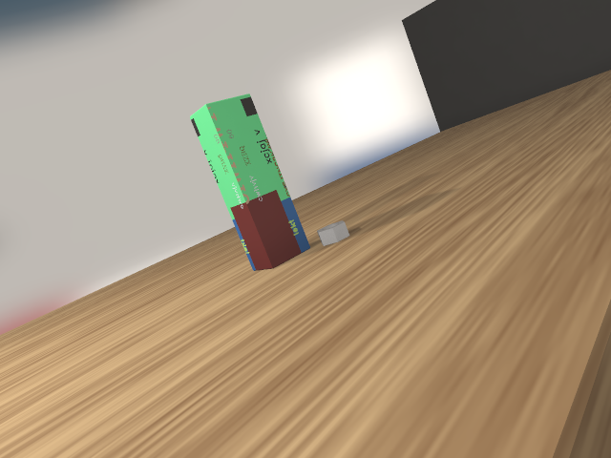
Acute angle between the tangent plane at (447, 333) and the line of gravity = 90°
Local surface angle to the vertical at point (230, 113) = 0°
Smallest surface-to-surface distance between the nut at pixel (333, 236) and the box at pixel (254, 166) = 1.1 cm
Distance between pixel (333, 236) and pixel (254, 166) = 9.3 cm
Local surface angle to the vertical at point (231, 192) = 0°
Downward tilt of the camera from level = 7°
